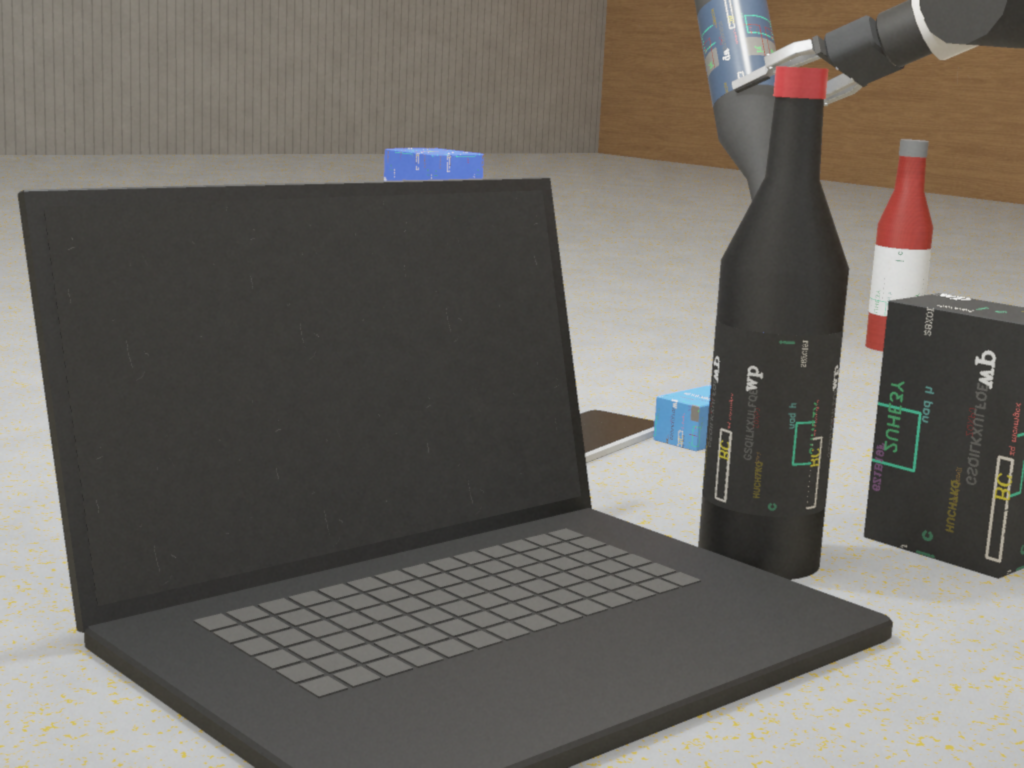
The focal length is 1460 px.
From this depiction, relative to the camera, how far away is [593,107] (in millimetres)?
4800

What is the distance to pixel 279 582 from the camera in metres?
0.801

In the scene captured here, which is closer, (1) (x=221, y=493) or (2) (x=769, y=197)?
(1) (x=221, y=493)

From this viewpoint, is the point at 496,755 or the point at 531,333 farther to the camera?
the point at 531,333

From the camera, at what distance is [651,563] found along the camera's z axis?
0.861 meters

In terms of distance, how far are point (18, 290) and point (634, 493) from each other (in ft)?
3.236

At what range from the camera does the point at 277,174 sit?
3461 mm

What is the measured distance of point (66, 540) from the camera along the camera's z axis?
28.74 inches

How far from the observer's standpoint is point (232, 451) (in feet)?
2.587

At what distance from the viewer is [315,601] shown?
77.4 centimetres

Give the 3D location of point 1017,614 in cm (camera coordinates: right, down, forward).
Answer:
(29.1, 13.3, 84.1)

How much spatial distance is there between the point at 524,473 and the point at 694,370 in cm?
57.7

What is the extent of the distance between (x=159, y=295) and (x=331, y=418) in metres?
0.124

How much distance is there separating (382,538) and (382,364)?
102 mm

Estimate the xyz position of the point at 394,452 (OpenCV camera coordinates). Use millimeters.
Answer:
(-69, 40, 860)

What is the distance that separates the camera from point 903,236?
158.7cm
